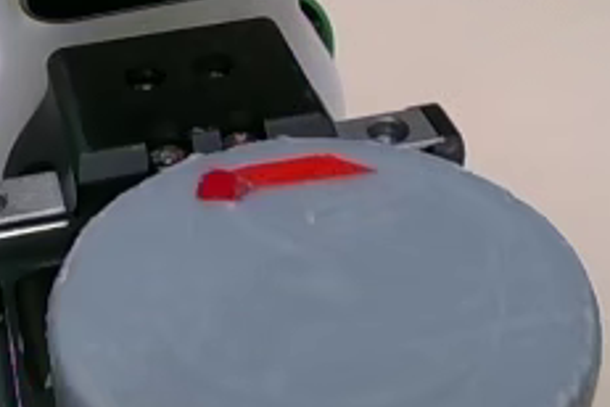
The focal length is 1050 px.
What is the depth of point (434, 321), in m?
0.085
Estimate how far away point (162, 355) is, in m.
0.080
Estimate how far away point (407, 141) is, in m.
0.157
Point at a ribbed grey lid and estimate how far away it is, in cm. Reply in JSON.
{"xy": [320, 376], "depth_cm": 7.9}
